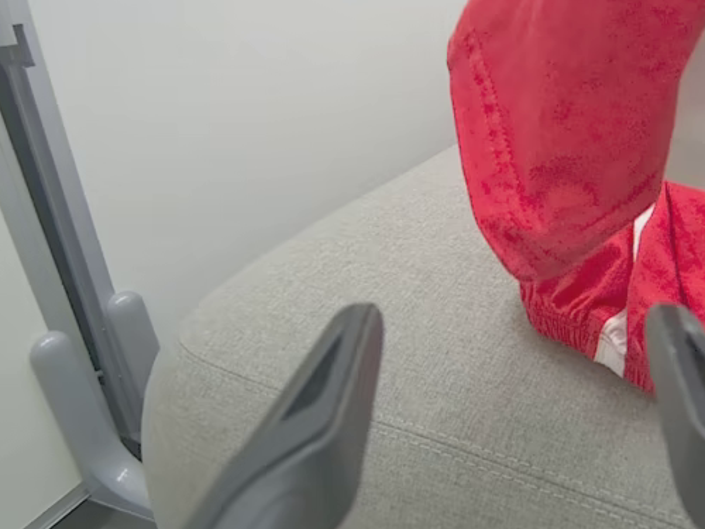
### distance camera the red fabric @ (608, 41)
About 0.177 meters.

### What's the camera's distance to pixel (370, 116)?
About 1.045 meters.

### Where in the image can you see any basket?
Not in this picture.

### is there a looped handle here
No.

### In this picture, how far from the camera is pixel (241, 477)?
About 0.078 meters.

